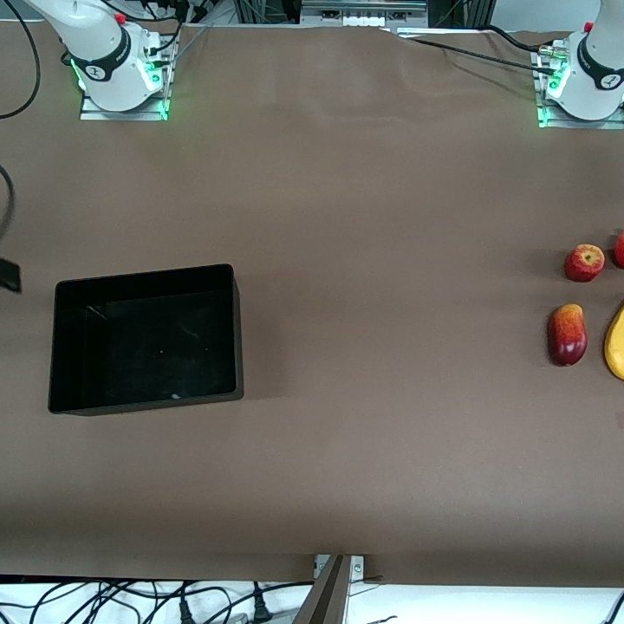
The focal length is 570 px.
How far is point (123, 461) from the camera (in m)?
1.019
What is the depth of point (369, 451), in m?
1.027
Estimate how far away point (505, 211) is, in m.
1.185
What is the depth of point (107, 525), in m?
0.982
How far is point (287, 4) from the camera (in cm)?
233.6
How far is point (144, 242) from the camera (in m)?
1.162
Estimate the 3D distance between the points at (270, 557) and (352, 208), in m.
0.690
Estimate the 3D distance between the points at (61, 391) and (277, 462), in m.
0.403
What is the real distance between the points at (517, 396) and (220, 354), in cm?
56.6
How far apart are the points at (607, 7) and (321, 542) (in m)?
1.095
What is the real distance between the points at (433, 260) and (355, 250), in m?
0.160
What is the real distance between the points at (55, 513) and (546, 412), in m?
0.899
